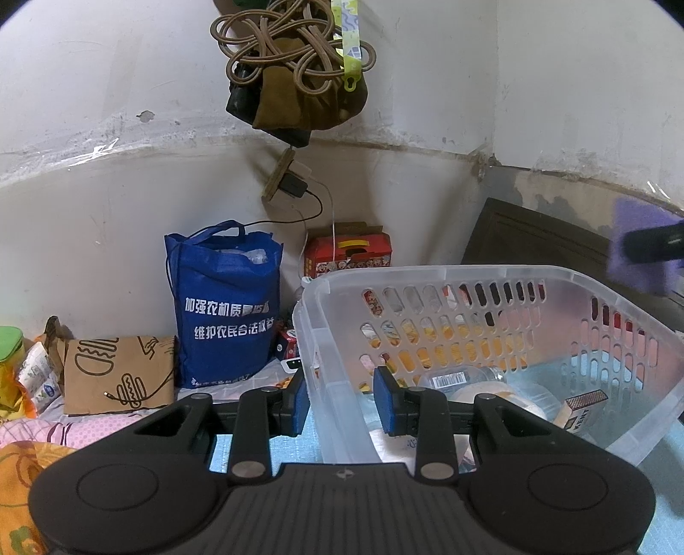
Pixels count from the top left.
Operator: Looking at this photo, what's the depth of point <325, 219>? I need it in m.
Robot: 0.872
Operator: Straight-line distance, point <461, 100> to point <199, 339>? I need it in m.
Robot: 1.127
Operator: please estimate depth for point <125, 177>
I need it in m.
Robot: 0.550
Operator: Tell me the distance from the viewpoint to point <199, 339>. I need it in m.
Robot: 0.656
